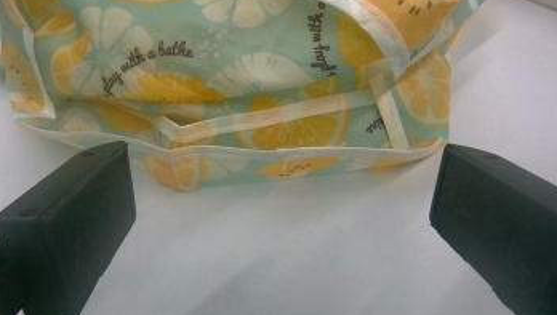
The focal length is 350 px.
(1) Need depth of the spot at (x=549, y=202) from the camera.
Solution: about 6.9cm
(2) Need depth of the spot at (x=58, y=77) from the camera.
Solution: about 14.3cm
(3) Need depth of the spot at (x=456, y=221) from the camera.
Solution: about 8.9cm
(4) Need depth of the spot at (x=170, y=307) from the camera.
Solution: about 11.8cm
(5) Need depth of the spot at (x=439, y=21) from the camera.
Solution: about 11.7cm
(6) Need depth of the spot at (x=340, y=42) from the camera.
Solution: about 12.5cm
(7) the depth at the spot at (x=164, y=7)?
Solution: about 13.3cm
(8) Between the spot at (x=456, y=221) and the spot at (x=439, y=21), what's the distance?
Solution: about 6.7cm
